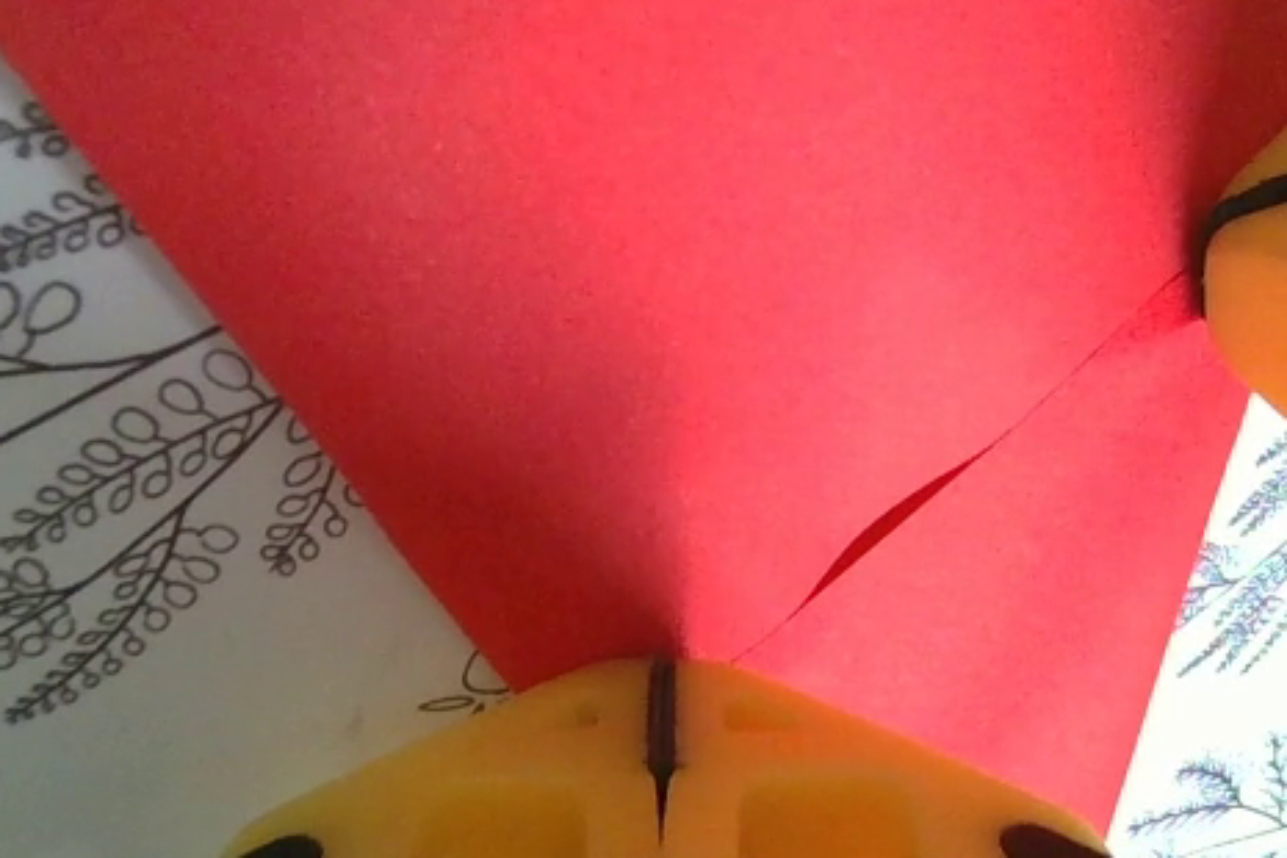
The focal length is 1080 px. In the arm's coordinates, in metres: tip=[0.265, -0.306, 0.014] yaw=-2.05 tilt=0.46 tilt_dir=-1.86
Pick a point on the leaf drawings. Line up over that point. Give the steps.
Leaf drawings: pixel (145, 460)
Spot straight below the gripper: (654, 706)
Error right in the picture ≈ -0.035 m
Error up in the picture ≈ 0.034 m
Picture right, in the arm's axes = (cos(yaw), sin(yaw)) = (cos(-2.05), sin(-2.05)) = (-0.461, -0.887)
Picture up, in the arm's axes = (-sin(yaw), cos(yaw)) = (0.887, -0.461)
Move = error right · picture right + error up · picture up = -0.035 · (-0.461, -0.887) + 0.034 · (0.887, -0.461) = (0.046, 0.015) m
New position = tip + move = (0.265, -0.306) + (0.046, 0.015) = (0.311, -0.291) m
Distance to move = √(0.046² + 0.015²) = 0.048 m
Already lined up (within 0.02 m)? 0.048 ≥ 0.02, so no
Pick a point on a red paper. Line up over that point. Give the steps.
Red paper: pixel (657, 70)
Spot straight below the gripper: (654, 706)
Error right in the picture ≈ 0.001 m
Error up in the picture ≈ 0.055 m
Picture right, in the arm's axes = (cos(yaw), sin(yaw)) = (cos(-2.05), sin(-2.05)) = (-0.461, -0.887)
Picture up, in the arm's axes = (-sin(yaw), cos(yaw)) = (0.887, -0.461)
Move = error right · picture right + error up · picture up = 0.001 · (-0.461, -0.887) + 0.055 · (0.887, -0.461) = (0.048, -0.026) m
New position = tip + move = (0.265, -0.306) + (0.048, -0.026) = (0.313, -0.332) m
Distance to move = √(0.048² + (-0.026)²) = 0.055 m
Already lined up (within 0.02 m)? 0.055 ≥ 0.02, so no
